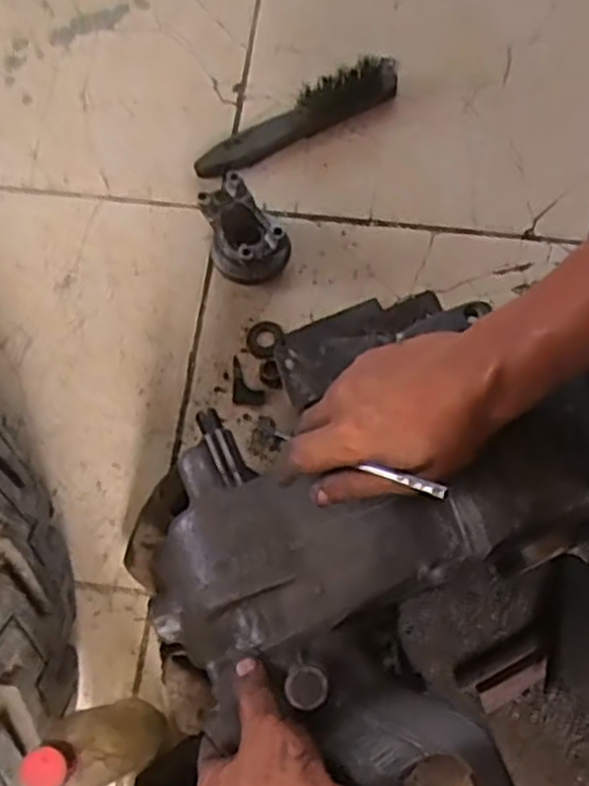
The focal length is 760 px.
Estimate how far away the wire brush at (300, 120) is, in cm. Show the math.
Edges: (194, 165), (396, 70)
True span across the line of sight: about 23.7 cm
Span in the image = sqrt((396 - 194)^2 + (165 - 70)^2) = 223 px
Depth = focal length * true span / span in the image = 760 * 23.7 / 223 = 80.8 cm
